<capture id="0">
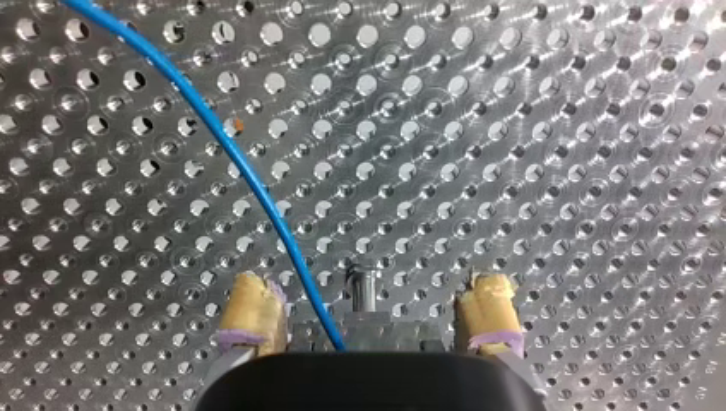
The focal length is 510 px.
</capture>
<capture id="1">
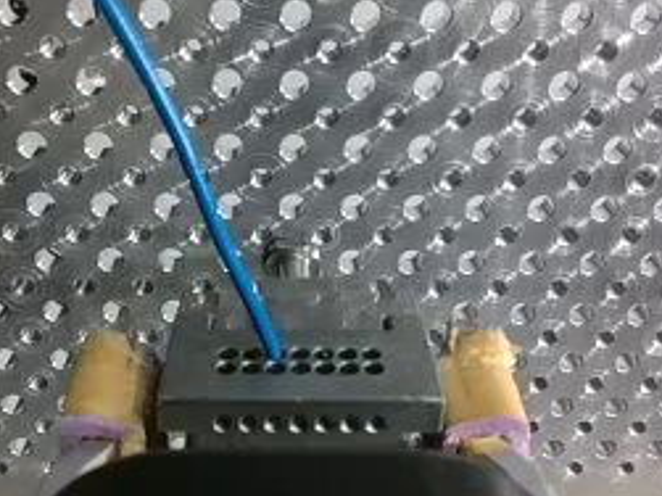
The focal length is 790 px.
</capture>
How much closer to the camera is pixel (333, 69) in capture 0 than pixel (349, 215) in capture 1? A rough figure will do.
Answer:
37 millimetres
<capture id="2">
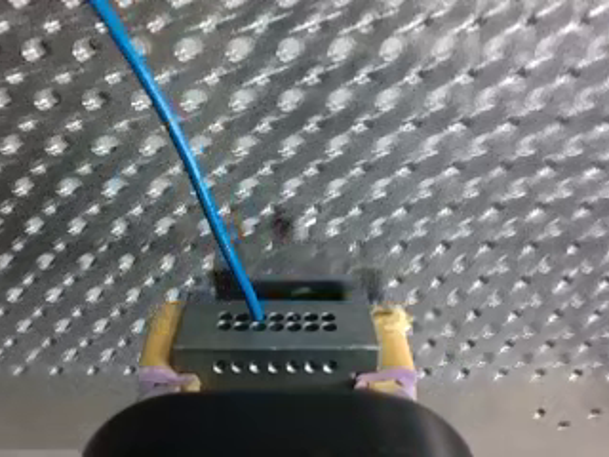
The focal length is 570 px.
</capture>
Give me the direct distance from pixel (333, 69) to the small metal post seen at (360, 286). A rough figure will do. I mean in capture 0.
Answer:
106 millimetres
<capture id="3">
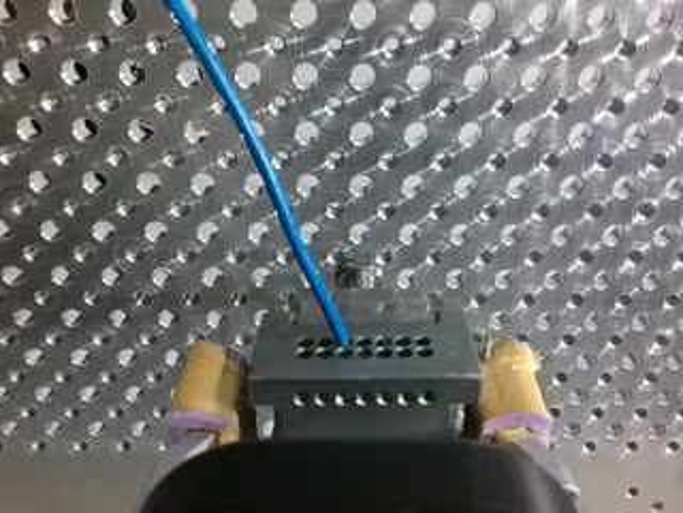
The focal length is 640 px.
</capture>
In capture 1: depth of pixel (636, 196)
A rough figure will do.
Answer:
265 millimetres
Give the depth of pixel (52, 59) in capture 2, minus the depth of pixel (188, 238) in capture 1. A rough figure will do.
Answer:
-34 millimetres
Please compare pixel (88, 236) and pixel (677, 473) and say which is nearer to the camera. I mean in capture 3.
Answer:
Pixel (88, 236)
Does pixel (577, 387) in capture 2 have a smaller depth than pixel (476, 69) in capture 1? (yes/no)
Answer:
No
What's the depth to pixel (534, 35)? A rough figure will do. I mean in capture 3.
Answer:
224 millimetres
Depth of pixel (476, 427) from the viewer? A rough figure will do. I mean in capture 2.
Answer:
337 millimetres
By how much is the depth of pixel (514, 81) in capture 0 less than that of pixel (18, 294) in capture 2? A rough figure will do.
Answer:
51 millimetres
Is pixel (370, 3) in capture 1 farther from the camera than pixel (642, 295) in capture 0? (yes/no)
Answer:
No
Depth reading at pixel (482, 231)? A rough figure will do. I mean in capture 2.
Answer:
274 millimetres
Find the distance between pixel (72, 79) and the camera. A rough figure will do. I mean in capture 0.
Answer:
222 millimetres
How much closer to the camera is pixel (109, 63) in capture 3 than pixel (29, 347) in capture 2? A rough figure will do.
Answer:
68 millimetres
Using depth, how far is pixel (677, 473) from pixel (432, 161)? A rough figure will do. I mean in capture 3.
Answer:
209 millimetres
